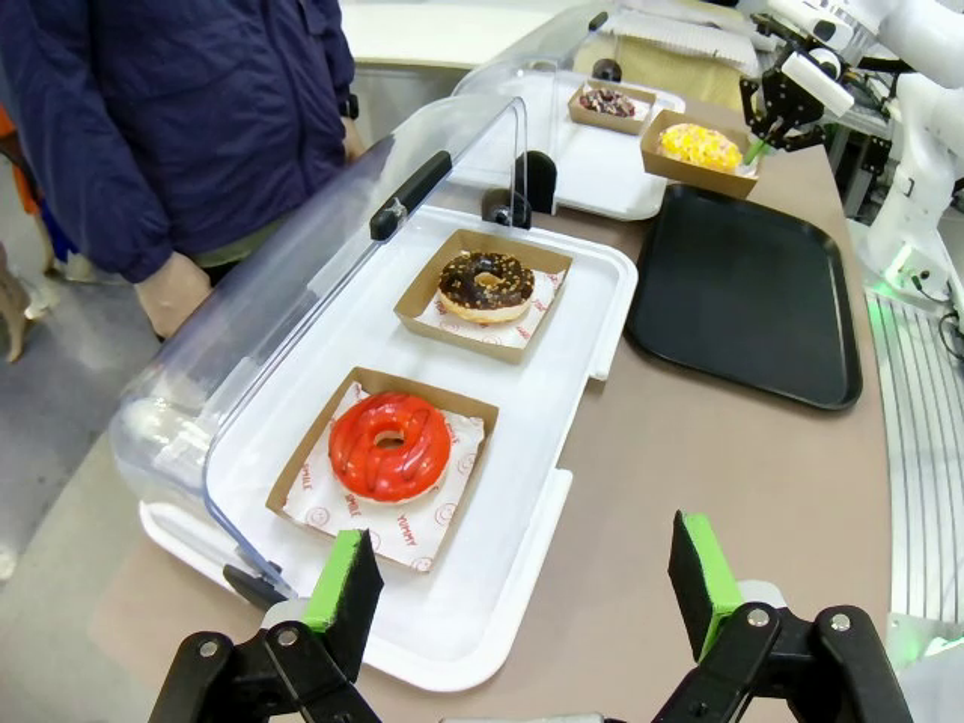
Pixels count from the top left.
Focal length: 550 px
Say the depth of the donut located at (377, 473). Tell me briefly. It's roughly 37.9cm from the lens.
What's the distance to the black tray from the camera position? Tell me briefly. Depth: 55.4cm.
Jaw opening for the donut located at (377, 473)? Tell me briefly. roughly 9.0cm
